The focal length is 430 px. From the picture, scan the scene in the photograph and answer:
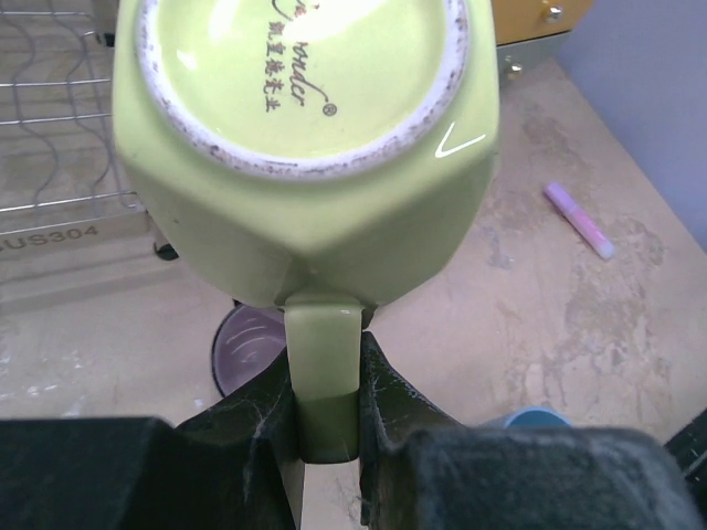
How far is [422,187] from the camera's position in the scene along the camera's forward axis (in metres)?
0.070

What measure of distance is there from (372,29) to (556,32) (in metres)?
0.606

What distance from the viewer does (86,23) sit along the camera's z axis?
1.464ft

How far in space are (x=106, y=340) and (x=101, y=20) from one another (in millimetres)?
331

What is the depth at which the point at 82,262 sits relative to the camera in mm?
348

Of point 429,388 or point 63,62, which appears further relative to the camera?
point 63,62

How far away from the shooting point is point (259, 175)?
66 millimetres

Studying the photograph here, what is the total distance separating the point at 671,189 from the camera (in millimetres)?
653

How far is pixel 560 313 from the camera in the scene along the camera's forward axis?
481mm

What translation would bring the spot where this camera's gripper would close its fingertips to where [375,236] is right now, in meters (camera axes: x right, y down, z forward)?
(0.011, -0.030, -0.075)

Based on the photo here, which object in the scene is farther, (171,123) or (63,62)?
(63,62)

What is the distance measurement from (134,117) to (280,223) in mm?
29

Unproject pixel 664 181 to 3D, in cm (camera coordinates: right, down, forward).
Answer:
(47.3, -13.5, 65.7)

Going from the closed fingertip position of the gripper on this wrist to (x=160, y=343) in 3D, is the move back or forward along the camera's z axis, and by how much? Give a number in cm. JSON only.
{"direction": "forward", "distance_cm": 19.1}

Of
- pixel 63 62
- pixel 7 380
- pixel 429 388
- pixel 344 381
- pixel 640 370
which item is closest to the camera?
pixel 344 381

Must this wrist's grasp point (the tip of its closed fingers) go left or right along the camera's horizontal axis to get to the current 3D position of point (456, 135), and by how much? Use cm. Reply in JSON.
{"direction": "right", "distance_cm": 2.5}

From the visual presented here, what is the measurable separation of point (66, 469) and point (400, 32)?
74 millimetres

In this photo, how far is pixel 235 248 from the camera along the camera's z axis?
0.076 meters

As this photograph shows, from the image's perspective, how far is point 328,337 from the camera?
0.289 feet

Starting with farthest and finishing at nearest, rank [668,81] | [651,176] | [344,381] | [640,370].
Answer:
[651,176], [668,81], [640,370], [344,381]

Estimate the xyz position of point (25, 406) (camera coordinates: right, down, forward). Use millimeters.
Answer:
(-231, 96, 294)

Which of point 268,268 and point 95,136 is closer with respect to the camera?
point 268,268

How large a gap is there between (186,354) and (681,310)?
59.0 centimetres

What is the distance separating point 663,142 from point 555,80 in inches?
7.55

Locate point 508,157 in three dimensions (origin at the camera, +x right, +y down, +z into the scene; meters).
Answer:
(0.200, -0.149, 0.573)

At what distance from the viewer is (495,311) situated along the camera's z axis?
1.489ft

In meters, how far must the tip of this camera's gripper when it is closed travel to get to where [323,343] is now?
0.060
